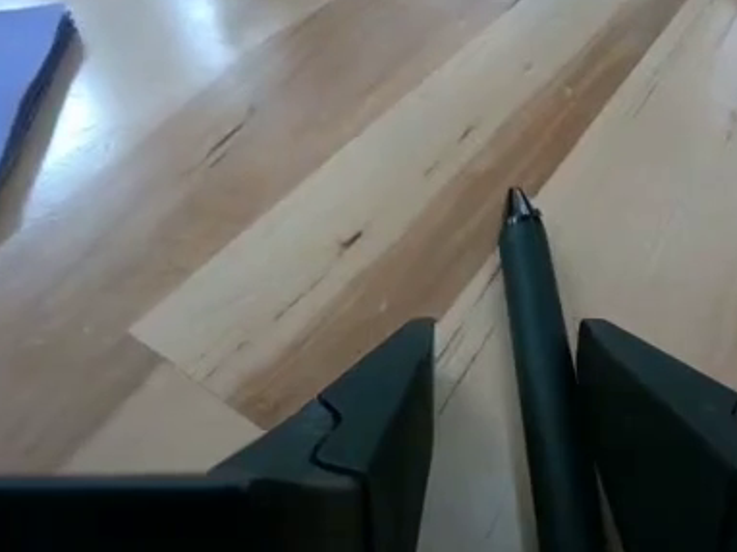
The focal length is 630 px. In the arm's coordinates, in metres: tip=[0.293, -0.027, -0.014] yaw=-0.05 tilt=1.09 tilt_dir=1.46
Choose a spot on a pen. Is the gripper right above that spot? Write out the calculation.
Pen: at (535, 354)
Spot straight below the gripper: (514, 353)
Offset right in the image ≈ 0.003 m
Offset up in the image ≈ 0.000 m
Image right, in the arm's axes = (cos(yaw), sin(yaw)) = (cos(-0.05), sin(-0.05)) = (0.999, -0.050)
Image up, in the arm's axes = (-sin(yaw), cos(yaw)) = (0.050, 0.999)
Move = offset right × image right + offset up × image up = 0.003 × (0.999, -0.050) + 0.000 × (0.050, 0.999) = (0.003, 0.000) m
New position = tip + move = (0.293, -0.027) + (0.003, 0.000) = (0.296, -0.027) m
Distance to move = √(0.003² + 0.000²) = 0.003 m
Lined up (within 0.02 m)? 0.003 < 0.02, so yes
